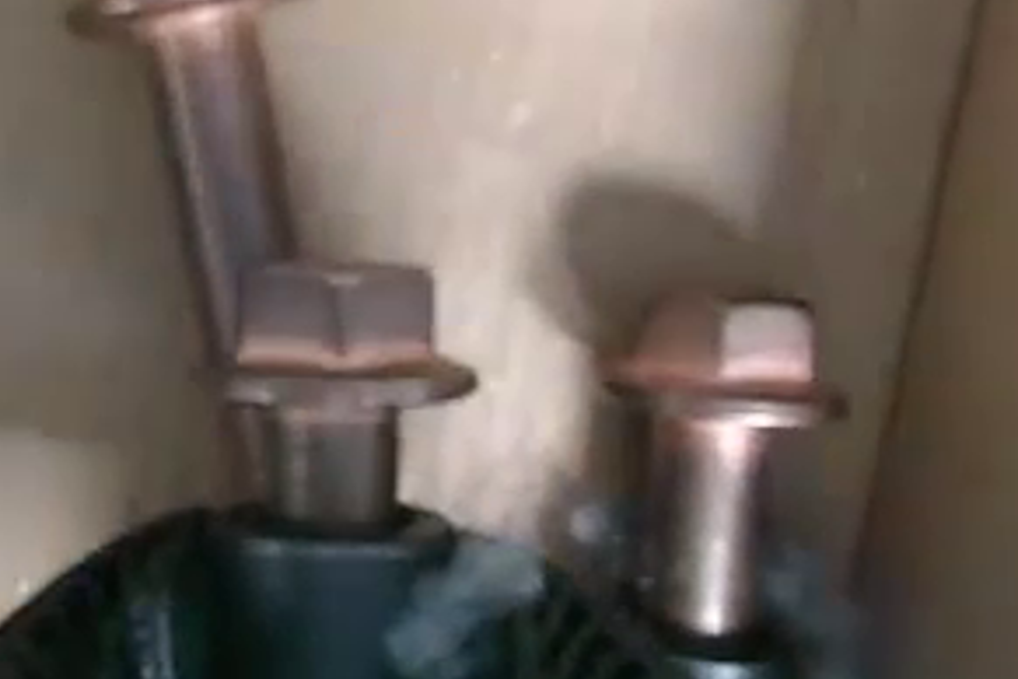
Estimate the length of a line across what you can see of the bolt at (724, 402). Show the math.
Physical span ≈ 2.3 cm
Edge pixels: (705, 296), (755, 571)
Apparent span = √((755 − 705)² + (571 − 296)²) = 280 px
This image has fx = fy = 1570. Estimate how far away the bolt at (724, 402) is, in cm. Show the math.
Distance = focal length × physical span ÷ apparent span = 1570 × 2.3 ÷ 280 = 12.9 cm
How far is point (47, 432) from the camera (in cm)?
13.5
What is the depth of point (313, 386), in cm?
10.7
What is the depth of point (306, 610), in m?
0.109
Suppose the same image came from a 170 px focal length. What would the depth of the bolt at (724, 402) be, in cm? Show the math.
Distance = focal length × physical span ÷ apparent span = 170 × 2.3 ÷ 280 = 1.4 cm
